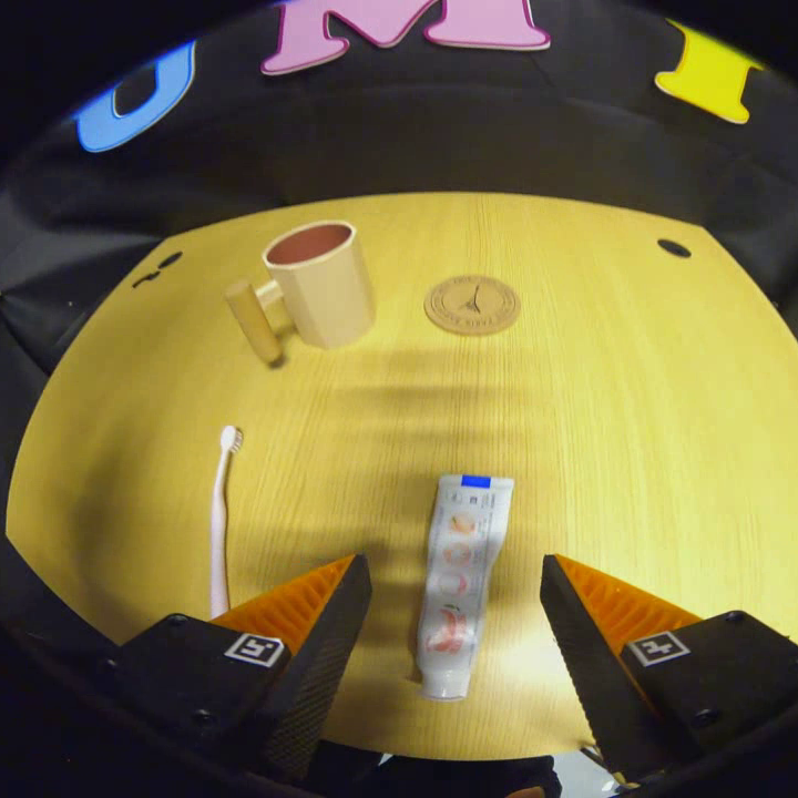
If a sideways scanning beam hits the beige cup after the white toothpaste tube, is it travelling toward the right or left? left
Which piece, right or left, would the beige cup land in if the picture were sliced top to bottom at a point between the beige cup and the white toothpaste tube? left
